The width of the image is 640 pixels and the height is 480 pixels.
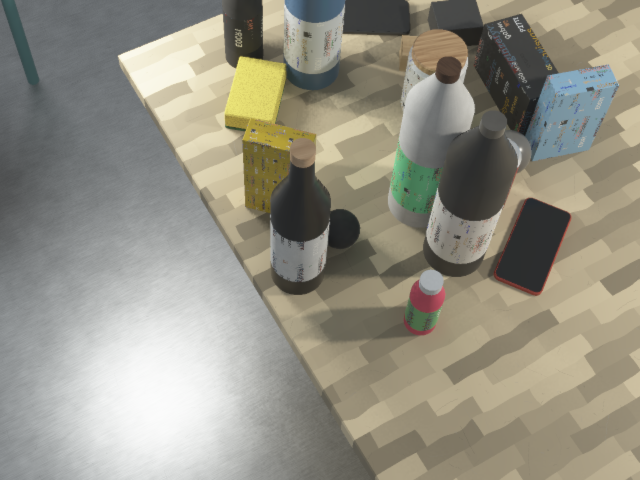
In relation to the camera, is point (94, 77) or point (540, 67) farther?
point (94, 77)

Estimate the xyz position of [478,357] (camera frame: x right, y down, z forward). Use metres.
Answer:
(0.214, 0.159, 1.388)

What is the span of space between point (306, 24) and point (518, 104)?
0.335 meters

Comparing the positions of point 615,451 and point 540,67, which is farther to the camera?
point 540,67

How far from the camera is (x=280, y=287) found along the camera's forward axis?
1.421 meters

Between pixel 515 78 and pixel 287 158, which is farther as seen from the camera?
pixel 515 78

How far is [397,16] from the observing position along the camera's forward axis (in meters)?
1.669

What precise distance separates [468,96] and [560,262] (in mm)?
319

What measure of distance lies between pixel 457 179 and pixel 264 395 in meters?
0.987

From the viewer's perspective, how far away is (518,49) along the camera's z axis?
1.527 m

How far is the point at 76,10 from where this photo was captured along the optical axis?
102.34 inches

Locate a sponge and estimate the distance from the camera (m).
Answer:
[255,93], 1.546 m

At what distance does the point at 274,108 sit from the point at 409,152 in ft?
0.909

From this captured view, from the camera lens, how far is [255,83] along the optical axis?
1555mm

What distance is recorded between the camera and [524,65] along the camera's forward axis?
151.2 centimetres

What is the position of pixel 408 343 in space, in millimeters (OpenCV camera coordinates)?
(120, 140, 1394)

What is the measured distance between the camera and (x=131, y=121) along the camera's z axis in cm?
243.8

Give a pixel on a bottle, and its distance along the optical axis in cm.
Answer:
(425,303), 132.3 cm

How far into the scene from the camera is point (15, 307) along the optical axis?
86.19 inches
